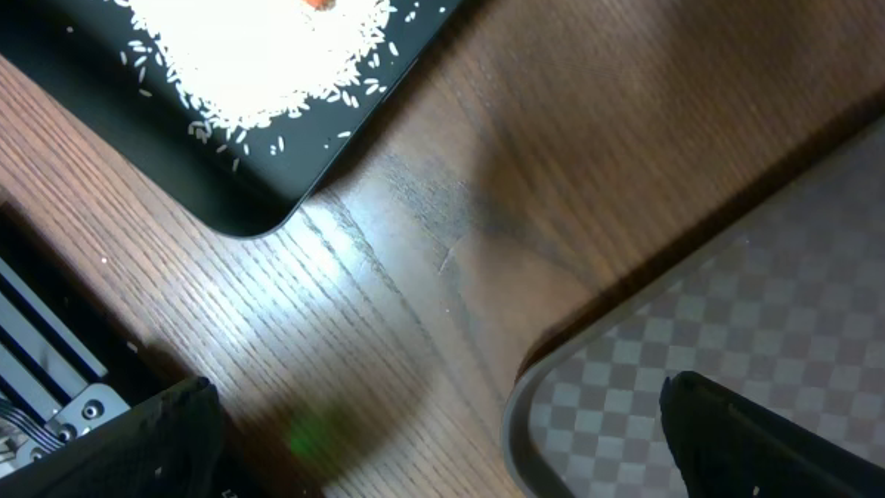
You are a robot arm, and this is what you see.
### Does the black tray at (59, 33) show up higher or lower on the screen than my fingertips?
The black tray at (59, 33) is higher in the photo.

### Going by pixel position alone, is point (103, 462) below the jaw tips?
Yes.

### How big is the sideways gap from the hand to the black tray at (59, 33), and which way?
I'd say 173 mm left.

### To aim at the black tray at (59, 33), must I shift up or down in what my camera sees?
Up, in its own frame.

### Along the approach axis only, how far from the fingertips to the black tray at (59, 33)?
About 166 mm, forward only.

